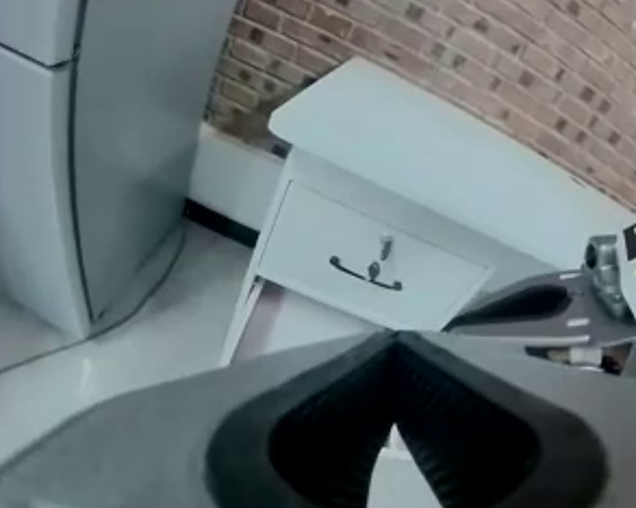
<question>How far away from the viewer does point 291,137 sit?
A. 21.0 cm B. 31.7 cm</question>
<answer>B</answer>
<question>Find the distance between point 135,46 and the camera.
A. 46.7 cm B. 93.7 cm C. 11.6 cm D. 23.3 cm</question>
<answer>A</answer>
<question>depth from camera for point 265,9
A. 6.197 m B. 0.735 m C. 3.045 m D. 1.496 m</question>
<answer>B</answer>
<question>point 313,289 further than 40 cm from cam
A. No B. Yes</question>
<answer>B</answer>
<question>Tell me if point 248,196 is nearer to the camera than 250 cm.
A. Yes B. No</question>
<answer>A</answer>
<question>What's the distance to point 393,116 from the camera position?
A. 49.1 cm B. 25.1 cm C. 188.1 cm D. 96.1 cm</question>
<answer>A</answer>
